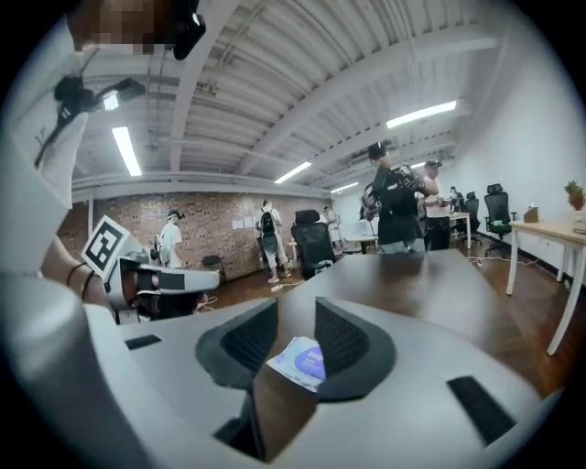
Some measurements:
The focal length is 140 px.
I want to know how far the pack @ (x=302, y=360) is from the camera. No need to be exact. roughly 21 cm
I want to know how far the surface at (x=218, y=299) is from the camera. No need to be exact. roughly 234 cm
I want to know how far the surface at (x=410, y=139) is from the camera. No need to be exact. roughly 269 cm
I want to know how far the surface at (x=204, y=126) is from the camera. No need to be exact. roughly 177 cm
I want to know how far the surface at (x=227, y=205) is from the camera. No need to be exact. roughly 351 cm
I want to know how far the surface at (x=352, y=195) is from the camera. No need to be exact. roughly 523 cm
